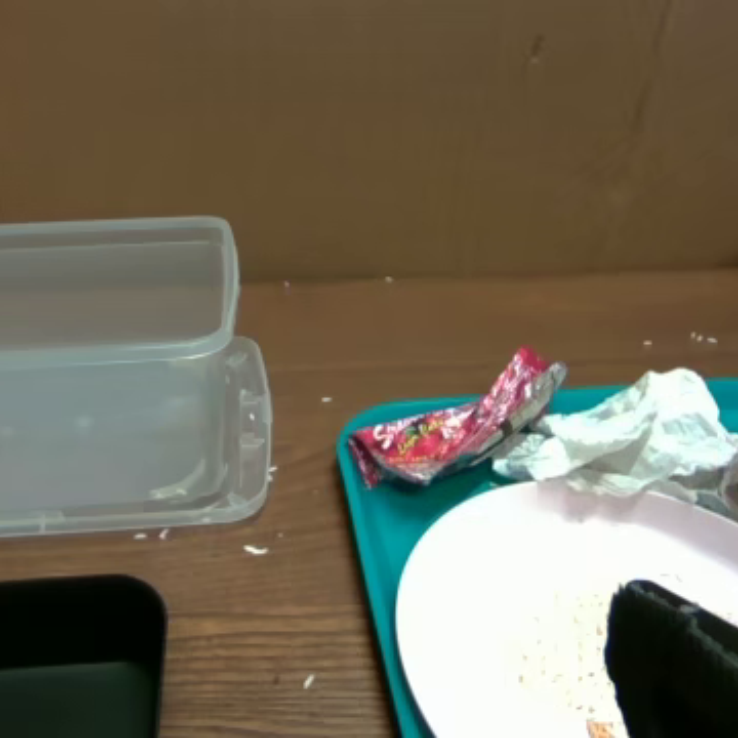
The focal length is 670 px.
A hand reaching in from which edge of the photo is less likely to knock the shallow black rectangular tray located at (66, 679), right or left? Right
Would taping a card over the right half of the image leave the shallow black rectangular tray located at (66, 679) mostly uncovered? Yes
